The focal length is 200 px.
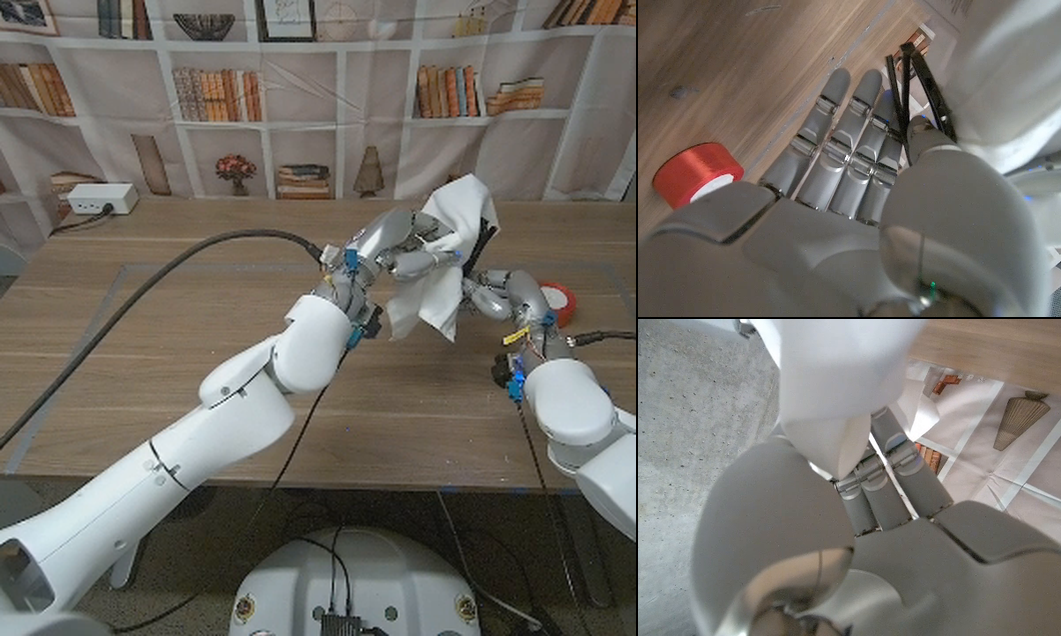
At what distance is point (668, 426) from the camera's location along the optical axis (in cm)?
57.5

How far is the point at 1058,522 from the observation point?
1.427ft

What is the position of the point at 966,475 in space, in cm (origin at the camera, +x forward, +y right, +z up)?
(53.4, 31.0, 0.5)

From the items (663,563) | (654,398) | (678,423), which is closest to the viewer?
(654,398)

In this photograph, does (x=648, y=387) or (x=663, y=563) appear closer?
(x=648, y=387)

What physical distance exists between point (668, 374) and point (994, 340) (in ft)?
2.561

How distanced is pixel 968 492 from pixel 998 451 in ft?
0.363

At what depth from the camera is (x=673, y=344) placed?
511 millimetres

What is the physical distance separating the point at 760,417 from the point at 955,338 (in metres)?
0.679

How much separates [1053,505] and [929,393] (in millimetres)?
381

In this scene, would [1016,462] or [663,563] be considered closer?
[1016,462]

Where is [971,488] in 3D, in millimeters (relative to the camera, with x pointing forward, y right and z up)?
(528, 318, -27)

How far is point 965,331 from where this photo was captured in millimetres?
389

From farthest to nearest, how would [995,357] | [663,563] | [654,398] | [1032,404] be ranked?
1. [663,563]
2. [654,398]
3. [1032,404]
4. [995,357]

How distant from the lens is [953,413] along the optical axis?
0.557 m

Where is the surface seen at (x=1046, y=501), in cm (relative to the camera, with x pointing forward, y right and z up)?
(44.8, 42.9, -4.9)

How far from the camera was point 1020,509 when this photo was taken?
47.1 cm

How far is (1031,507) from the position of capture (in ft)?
1.509

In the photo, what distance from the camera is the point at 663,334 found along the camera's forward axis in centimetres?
48.9

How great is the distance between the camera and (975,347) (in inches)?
16.60

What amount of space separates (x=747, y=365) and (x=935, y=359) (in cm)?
59.7

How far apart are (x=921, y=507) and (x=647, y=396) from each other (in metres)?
0.751

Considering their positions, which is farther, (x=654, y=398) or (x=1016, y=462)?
(x=654, y=398)
